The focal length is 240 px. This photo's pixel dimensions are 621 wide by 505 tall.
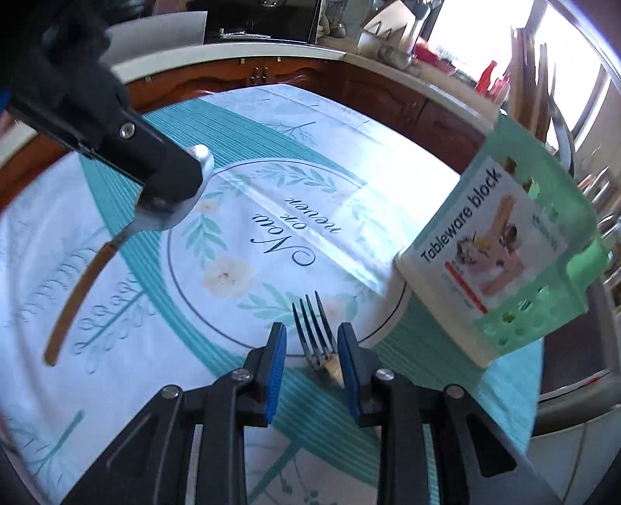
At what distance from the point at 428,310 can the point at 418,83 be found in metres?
0.82

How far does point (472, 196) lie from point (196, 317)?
0.18m

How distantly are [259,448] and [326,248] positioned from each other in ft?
0.47

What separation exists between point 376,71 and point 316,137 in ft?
2.17

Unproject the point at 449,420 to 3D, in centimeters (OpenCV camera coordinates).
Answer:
(4.4, 4.9, 5.5)

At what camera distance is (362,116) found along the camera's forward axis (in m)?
0.40

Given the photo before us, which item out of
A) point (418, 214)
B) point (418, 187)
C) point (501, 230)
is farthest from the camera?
point (418, 187)

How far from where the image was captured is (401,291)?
6.86 inches

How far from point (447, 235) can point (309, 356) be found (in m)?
0.12

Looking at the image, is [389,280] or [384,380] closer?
[384,380]

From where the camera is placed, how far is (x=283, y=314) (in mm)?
142

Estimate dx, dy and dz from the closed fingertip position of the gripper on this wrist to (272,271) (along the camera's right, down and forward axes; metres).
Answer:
(-0.027, -0.034, 0.028)

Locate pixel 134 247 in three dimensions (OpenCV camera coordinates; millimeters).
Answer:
(-130, -15, 139)

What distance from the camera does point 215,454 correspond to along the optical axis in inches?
1.72

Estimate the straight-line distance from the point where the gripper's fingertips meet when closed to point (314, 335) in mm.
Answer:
10

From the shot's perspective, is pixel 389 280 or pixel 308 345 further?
pixel 389 280

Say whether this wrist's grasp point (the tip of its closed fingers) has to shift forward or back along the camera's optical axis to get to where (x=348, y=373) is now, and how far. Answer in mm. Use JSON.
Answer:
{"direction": "back", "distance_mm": 38}

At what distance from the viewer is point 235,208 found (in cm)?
18.1

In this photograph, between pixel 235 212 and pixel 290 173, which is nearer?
pixel 235 212

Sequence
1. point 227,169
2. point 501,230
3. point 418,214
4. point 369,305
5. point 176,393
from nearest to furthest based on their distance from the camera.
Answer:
1. point 176,393
2. point 501,230
3. point 369,305
4. point 227,169
5. point 418,214

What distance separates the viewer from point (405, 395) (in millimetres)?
68

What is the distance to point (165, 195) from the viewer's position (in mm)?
72

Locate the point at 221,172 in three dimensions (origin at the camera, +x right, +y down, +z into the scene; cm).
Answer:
(-8.6, -9.0, 20.2)

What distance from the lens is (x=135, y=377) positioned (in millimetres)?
96

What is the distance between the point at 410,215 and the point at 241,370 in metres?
0.22

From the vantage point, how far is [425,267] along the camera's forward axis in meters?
0.16

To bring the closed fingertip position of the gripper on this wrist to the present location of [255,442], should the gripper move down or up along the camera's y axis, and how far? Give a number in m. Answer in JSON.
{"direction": "down", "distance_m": 0.054}
